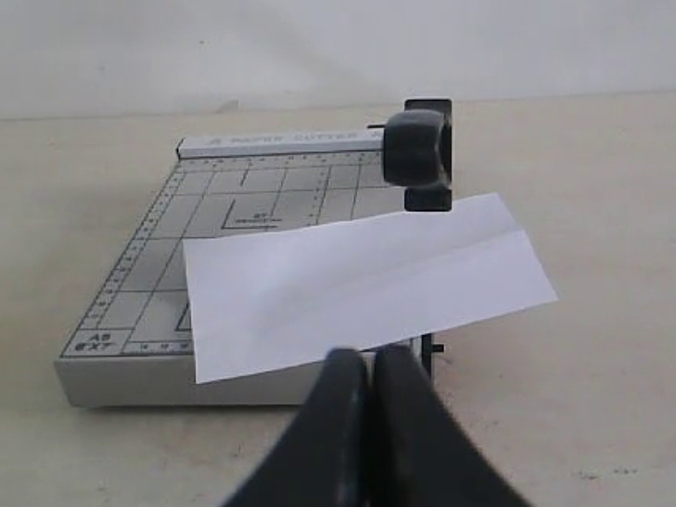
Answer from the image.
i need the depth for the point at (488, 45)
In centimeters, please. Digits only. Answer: 63.4
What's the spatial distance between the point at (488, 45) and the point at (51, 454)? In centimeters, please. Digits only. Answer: 44.7
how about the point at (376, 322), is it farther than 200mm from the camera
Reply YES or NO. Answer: YES
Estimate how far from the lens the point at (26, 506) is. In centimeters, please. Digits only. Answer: 37.1
